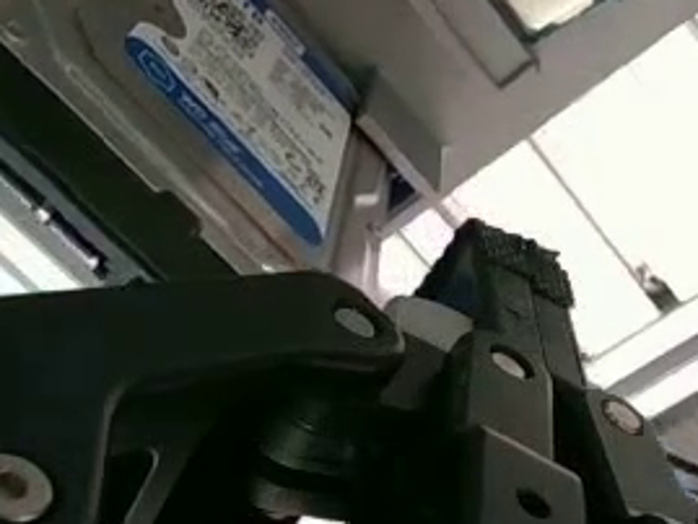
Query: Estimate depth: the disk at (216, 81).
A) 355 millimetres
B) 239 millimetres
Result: B
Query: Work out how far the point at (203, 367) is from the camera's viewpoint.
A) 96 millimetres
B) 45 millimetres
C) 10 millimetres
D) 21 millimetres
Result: A
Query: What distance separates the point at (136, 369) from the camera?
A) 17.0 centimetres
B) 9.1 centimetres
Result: B
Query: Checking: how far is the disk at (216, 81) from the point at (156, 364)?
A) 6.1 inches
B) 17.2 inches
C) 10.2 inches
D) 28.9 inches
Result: A
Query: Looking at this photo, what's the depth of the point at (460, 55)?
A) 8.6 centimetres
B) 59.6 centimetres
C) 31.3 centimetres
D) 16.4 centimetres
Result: C
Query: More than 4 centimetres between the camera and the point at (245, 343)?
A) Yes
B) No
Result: A
